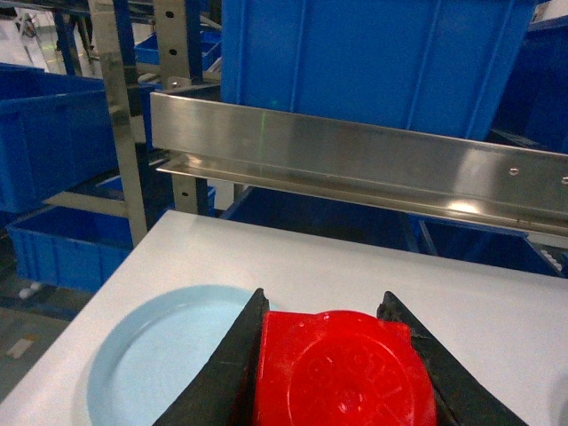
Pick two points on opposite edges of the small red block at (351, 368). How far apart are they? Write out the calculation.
True size: about 3.1 cm
Endpoints: (258, 368), (425, 368)
Size in the image = 425 - 258 = 167 px
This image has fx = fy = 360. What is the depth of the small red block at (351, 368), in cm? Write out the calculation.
Depth = focal length * true size / size in the image = 360 * 3.1 / 167 = 6.7 cm
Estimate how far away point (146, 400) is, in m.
0.297
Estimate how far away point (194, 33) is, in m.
0.536
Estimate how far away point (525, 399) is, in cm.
33.6
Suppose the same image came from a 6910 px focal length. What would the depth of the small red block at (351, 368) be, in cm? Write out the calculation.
Depth = focal length * true size / size in the image = 6910 * 3.1 / 167 = 128.3 cm
